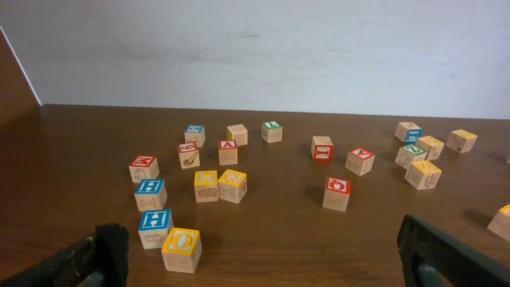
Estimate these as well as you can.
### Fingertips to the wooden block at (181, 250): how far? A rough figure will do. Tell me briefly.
19 centimeters away.

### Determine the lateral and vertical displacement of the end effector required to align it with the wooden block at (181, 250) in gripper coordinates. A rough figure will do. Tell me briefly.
The gripper should go 7 centimeters left and 13 centimeters down.

